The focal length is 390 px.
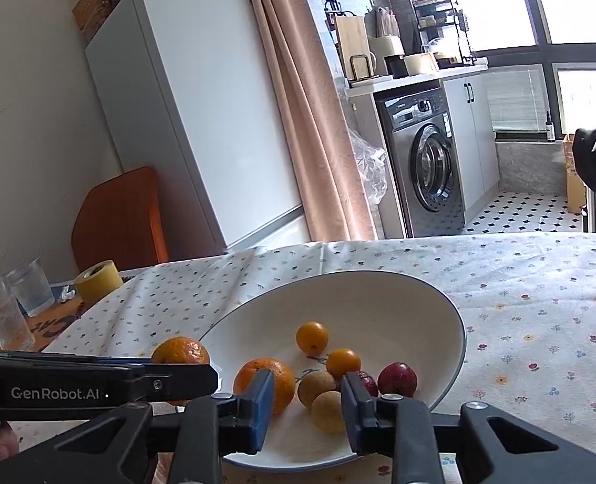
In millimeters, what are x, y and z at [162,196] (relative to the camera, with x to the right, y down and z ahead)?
(-440, -153, 1220)

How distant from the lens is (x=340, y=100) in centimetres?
127.9

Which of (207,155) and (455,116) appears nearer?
(207,155)

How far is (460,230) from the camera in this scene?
6.762 feet

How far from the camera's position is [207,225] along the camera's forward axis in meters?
1.116

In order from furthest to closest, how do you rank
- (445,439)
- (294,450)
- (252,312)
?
(252,312)
(294,450)
(445,439)

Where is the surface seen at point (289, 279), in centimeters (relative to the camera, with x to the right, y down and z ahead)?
(-1.0, 4.4, 46.2)

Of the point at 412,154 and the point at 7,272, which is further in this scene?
the point at 412,154

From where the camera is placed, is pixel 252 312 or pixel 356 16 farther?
pixel 356 16

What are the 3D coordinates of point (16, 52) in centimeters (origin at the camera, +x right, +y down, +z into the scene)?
(-102.8, -73.2, 103.9)

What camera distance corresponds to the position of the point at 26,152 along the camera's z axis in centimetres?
112.8

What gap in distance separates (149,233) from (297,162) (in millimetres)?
513

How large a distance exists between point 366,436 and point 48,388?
103 millimetres

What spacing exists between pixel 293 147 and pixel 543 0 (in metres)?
2.048

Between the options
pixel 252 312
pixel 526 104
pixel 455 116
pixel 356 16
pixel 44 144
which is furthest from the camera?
pixel 526 104

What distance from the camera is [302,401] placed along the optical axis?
24.2 centimetres

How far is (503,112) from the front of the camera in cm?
236.1

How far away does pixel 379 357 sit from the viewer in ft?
0.904

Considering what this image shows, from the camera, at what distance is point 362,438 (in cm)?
8.7

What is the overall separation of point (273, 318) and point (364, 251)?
0.175m

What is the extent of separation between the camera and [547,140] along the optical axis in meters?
2.169

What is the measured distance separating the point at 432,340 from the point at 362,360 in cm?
5.6

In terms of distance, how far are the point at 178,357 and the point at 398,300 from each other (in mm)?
180
